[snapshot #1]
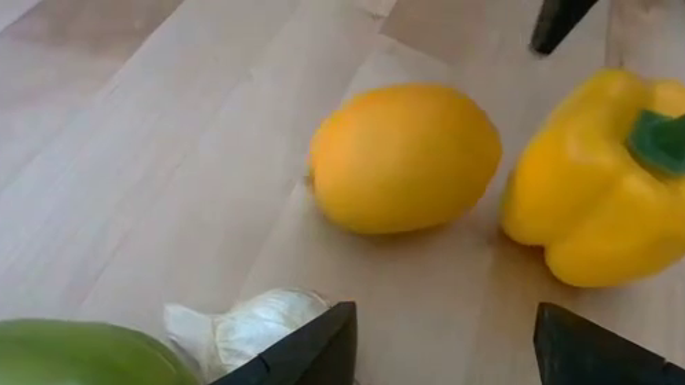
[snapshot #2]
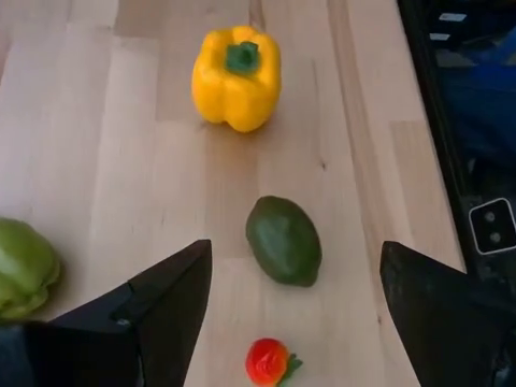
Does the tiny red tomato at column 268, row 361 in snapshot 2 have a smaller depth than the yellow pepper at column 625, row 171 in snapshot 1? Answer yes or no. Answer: no
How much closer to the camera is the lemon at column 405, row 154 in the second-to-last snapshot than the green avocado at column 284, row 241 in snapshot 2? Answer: 9.8 centimetres
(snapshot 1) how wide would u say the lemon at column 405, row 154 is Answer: 7.5 centimetres
